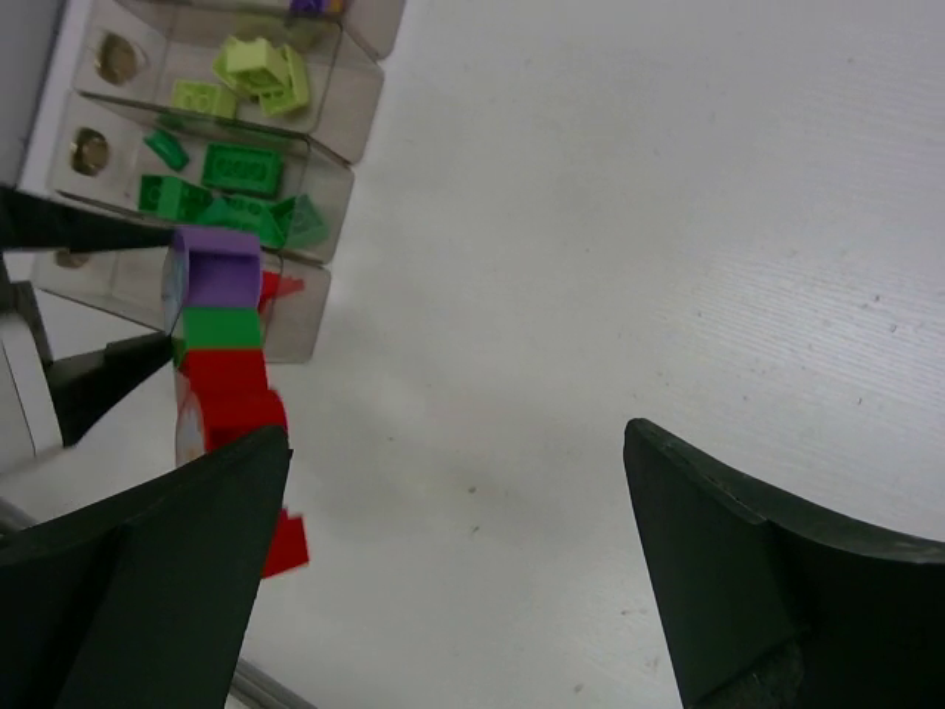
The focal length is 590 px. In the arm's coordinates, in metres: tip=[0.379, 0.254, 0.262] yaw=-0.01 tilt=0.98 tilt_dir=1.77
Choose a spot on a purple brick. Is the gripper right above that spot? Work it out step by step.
Purple brick: at (222, 259)
Spot straight below the gripper: (581, 414)
Gap right in the picture: about -0.140 m
Gap up in the picture: about 0.075 m
Picture right, in the arm's axes = (cos(yaw), sin(yaw)) = (cos(-0.01), sin(-0.01)) = (1.000, -0.010)
Picture up, in the arm's axes = (-sin(yaw), cos(yaw)) = (0.010, 1.000)
Move = gap right * picture right + gap up * picture up = -0.140 * (1.000, -0.010) + 0.075 * (0.010, 1.000) = (-0.139, 0.076) m
Target = tip + move = (0.379, 0.254) + (-0.139, 0.076) = (0.240, 0.330) m
Distance to move = sqrt((-0.139)^2 + 0.076^2) = 0.158 m
Lined up (within 0.02 m)? 0.158 >= 0.02, so no
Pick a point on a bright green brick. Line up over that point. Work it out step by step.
Bright green brick: at (198, 96)
Spot straight below the gripper: (581, 414)
Gap right in the picture: about -0.291 m
Gap up in the picture: about 0.251 m
Picture right, in the arm's axes = (cos(yaw), sin(yaw)) = (cos(-0.01), sin(-0.01)) = (1.000, -0.010)
Picture up, in the arm's axes = (-sin(yaw), cos(yaw)) = (0.010, 1.000)
Move = gap right * picture right + gap up * picture up = -0.291 * (1.000, -0.010) + 0.251 * (0.010, 1.000) = (-0.288, 0.254) m
Target = tip + move = (0.379, 0.254) + (-0.288, 0.254) = (0.091, 0.508) m
Distance to move = sqrt((-0.288)^2 + 0.254^2) = 0.384 m
Lined up to begin with (within 0.02 m)? 0.384 >= 0.02, so no
